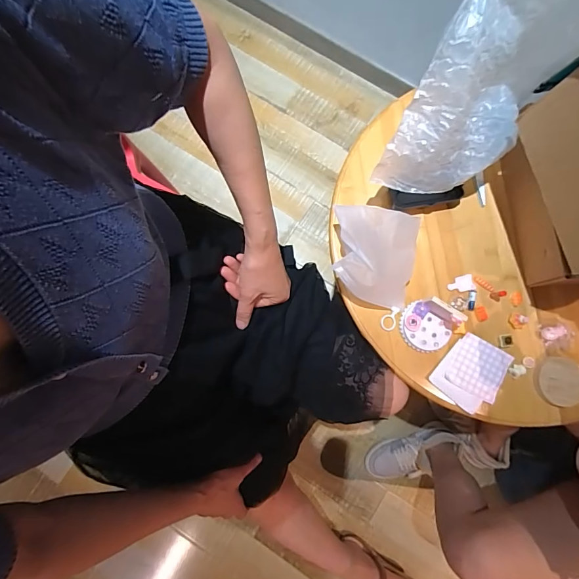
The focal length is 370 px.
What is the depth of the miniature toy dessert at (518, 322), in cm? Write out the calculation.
Edge pixels: (508, 320), (528, 320)
True span ≈ 3.0 cm
Apparent span = 528 - 508 = 20 px
Depth = focal length · true span / apparent span = 370 · 3.0 / 20 = 55.5 cm
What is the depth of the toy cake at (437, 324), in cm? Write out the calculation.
Edge pixels: (445, 303), (408, 346)
True span ≈ 8.1 cm
Apparent span = √((445 - 408)² + (346 - 303)²) = 57 px
Depth = focal length · true span / apparent span = 370 · 8.1 / 57 = 52.6 cm
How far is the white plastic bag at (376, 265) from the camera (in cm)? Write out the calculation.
Edge pixels: (376, 206), (377, 307)
True span ≈ 14.9 cm
Apparent span = √((377 - 376)² + (307 - 206)²) = 101 px
Depth = focal length · true span / apparent span = 370 · 14.9 / 101 = 54.6 cm
